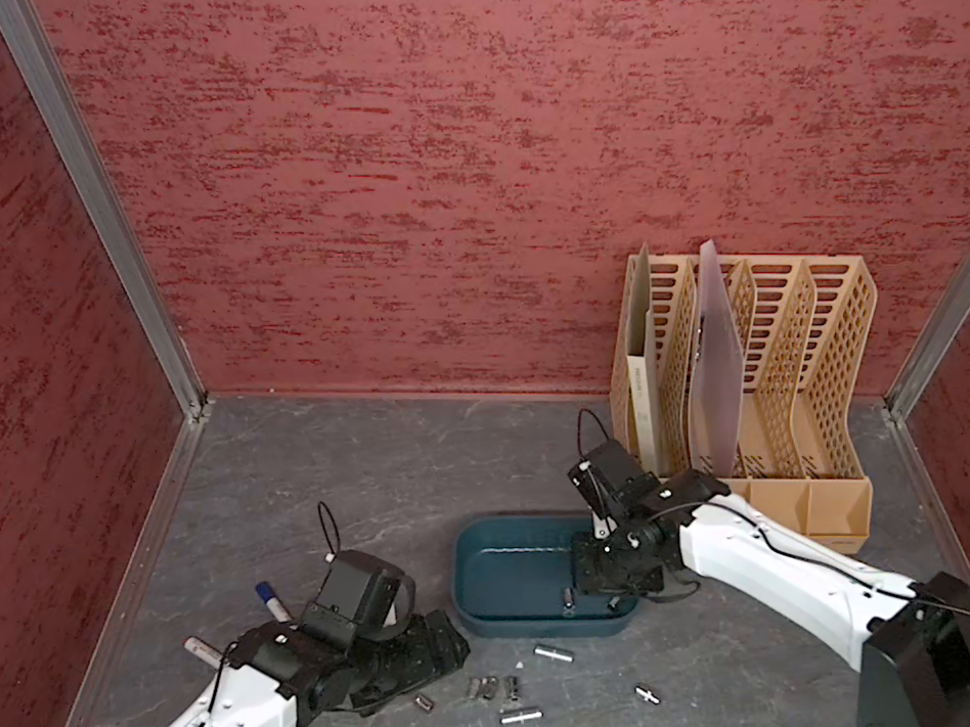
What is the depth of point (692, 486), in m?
0.66
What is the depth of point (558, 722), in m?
0.89
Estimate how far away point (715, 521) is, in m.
0.61
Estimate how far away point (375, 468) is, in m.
1.14
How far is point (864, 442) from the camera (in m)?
1.19
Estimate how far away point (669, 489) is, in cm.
65.5
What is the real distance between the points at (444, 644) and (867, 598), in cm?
39.8
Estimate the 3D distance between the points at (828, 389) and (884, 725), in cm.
73.4
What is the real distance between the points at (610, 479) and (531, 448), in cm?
46.9
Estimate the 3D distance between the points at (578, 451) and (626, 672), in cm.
35.1
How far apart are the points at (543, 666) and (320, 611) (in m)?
0.38
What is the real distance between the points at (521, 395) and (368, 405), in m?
0.26
